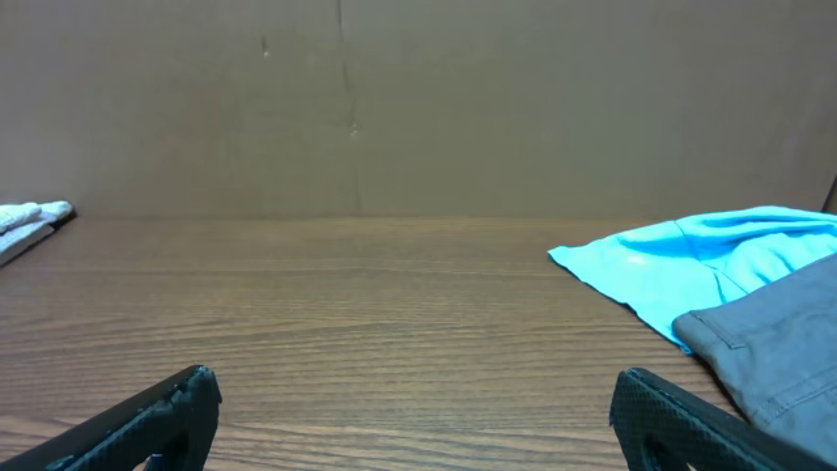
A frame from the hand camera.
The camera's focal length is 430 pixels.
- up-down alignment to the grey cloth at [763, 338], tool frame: Down: 14 centimeters
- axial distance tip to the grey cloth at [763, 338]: 19 centimeters
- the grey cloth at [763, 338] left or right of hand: Right
